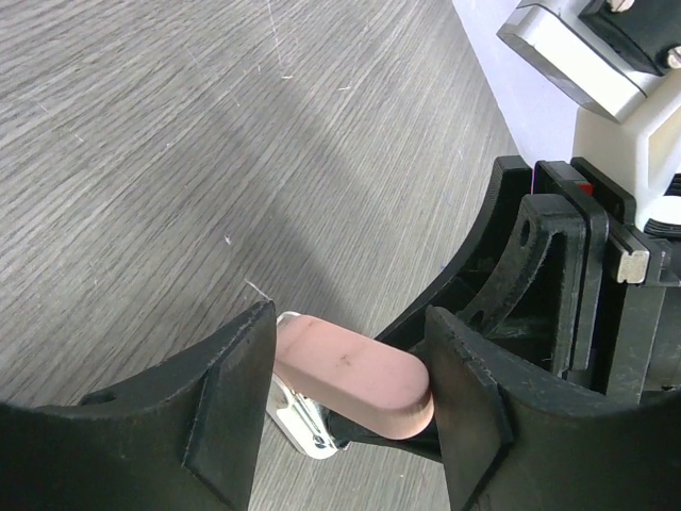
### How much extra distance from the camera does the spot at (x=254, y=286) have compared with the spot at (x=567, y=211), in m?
The spot at (x=254, y=286) is 0.069m farther back.

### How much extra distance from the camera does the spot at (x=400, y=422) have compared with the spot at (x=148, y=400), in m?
The spot at (x=400, y=422) is 0.053m farther back.

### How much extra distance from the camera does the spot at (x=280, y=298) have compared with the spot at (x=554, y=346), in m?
The spot at (x=280, y=298) is 0.071m farther back.

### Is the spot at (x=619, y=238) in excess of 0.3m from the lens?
No

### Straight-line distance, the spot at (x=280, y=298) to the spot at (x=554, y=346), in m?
Roughly 0.113m.

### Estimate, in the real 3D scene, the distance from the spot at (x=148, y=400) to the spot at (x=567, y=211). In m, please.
approx 0.110m

